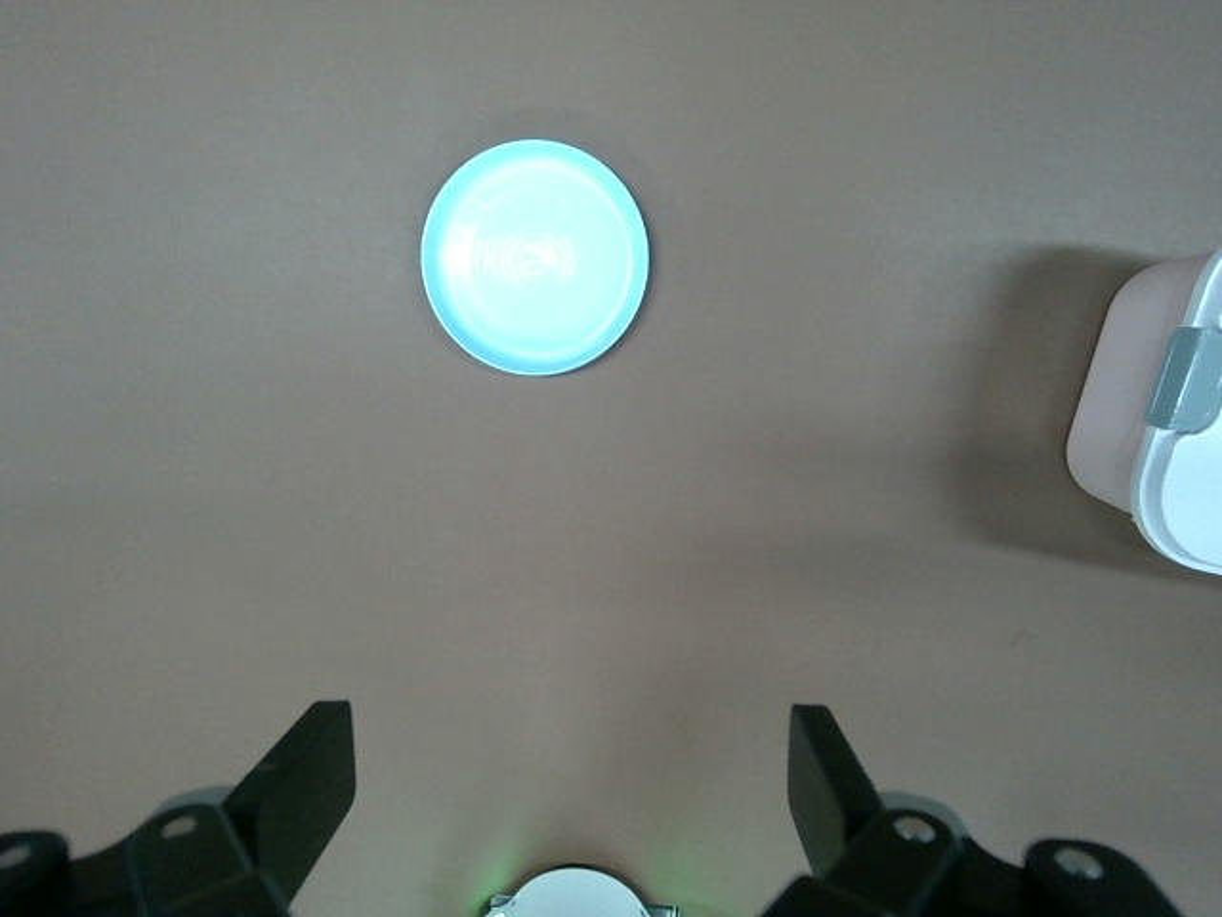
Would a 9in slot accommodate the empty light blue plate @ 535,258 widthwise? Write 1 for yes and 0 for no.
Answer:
1
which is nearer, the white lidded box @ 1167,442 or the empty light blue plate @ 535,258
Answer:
Of the white lidded box @ 1167,442 and the empty light blue plate @ 535,258, the camera is closer to the white lidded box.
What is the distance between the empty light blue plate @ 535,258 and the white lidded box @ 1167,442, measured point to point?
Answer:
The real-world distance between the empty light blue plate @ 535,258 and the white lidded box @ 1167,442 is approximately 46.9cm.
